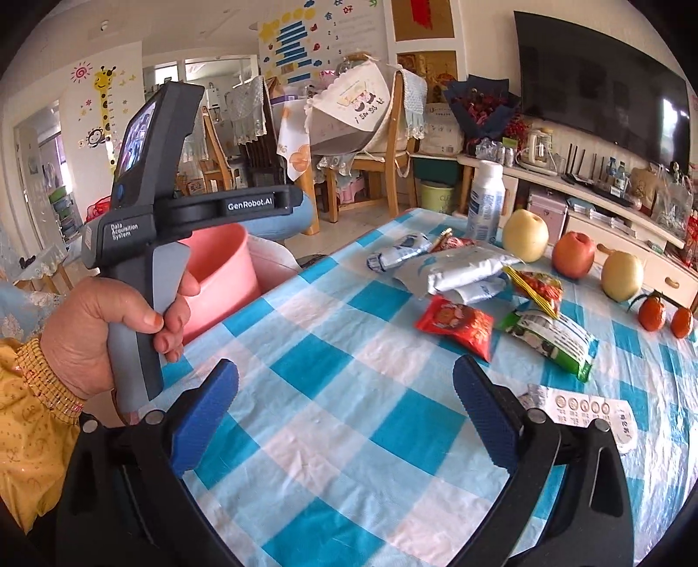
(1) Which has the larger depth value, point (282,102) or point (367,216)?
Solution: point (367,216)
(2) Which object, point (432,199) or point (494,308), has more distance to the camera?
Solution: point (432,199)
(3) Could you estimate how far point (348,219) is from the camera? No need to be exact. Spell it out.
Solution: one hundred sixty-nine centimetres
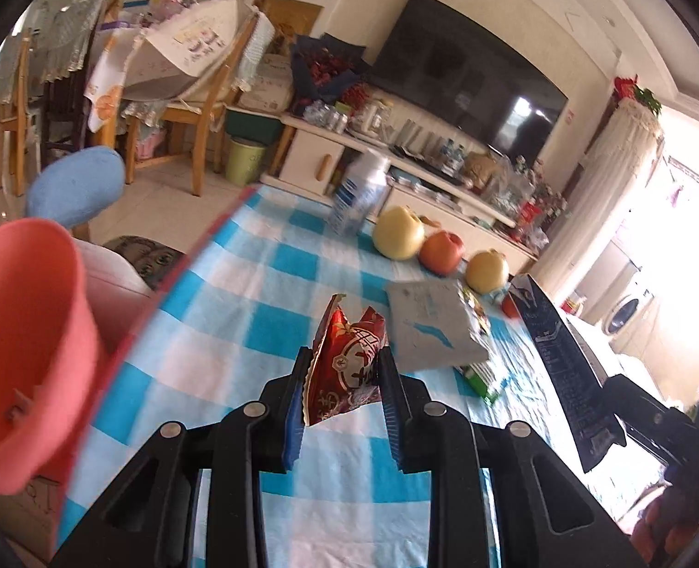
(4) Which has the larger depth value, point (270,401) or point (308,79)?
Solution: point (308,79)
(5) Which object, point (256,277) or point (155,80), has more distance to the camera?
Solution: point (155,80)
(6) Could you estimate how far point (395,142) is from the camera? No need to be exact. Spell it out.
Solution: one hundred fifty-one centimetres
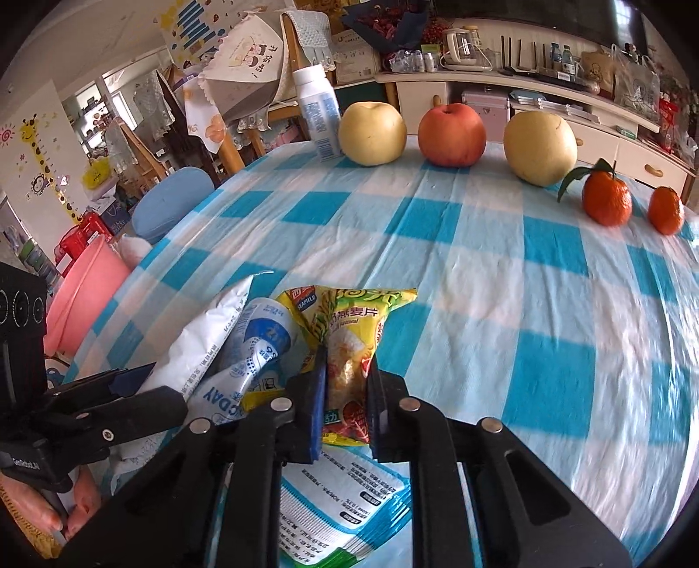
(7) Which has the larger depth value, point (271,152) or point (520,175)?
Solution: point (271,152)
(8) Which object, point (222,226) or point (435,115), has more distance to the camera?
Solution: point (222,226)
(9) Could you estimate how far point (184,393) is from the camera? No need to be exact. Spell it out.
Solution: nine centimetres
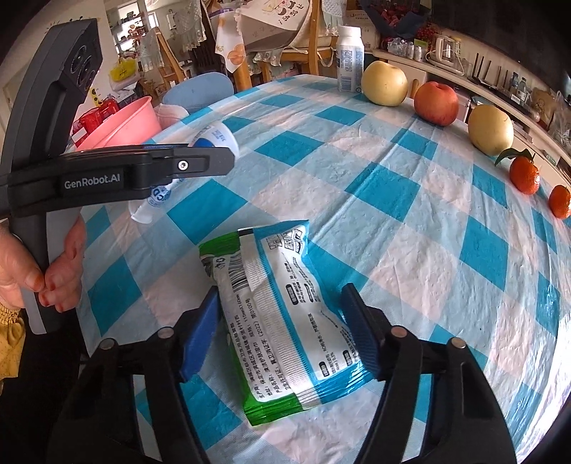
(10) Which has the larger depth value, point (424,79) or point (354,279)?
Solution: point (424,79)
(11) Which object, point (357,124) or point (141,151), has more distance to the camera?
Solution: point (357,124)
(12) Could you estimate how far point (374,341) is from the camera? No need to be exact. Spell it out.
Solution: seven centimetres
